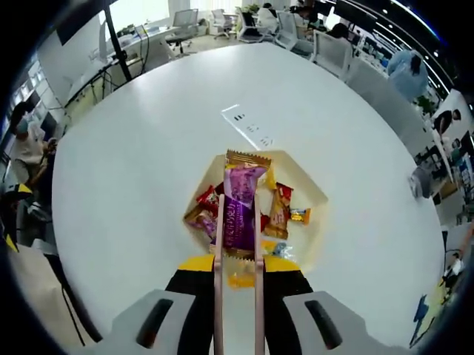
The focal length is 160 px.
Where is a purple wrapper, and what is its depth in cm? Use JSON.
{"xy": [241, 180], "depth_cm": 11.9}
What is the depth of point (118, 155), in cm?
26.8
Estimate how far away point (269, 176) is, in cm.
24.0
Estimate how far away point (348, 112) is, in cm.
38.0
